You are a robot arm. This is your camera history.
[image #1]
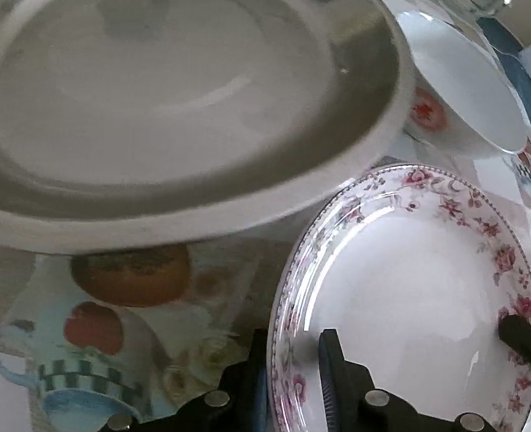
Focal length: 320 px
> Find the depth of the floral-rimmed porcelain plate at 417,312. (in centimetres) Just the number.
13.9
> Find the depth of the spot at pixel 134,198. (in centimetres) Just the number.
9.7
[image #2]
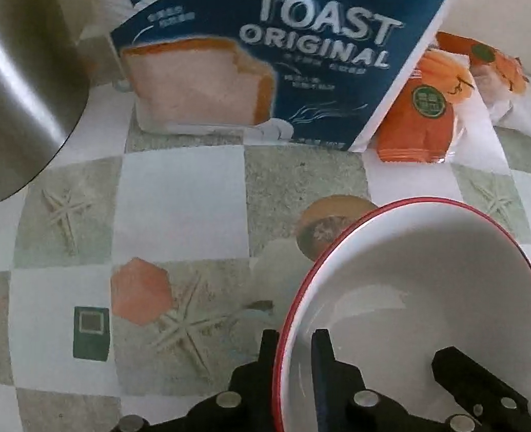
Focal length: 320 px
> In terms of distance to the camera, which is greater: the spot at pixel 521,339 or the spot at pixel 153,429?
spot at pixel 521,339
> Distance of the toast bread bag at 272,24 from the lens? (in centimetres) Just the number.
9.0
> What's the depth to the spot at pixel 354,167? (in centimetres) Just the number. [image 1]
8.6
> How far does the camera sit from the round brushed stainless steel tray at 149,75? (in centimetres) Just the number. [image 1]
12.1
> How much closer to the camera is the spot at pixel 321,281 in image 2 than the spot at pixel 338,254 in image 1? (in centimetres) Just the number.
4.7
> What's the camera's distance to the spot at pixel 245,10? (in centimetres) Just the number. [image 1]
15.2
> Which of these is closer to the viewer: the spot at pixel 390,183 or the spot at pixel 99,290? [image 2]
spot at pixel 99,290
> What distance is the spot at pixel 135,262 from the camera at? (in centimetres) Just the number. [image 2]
13.8
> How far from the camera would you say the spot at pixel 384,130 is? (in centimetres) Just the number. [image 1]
9.6
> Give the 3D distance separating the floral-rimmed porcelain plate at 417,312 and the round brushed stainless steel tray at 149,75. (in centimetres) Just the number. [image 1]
16.8
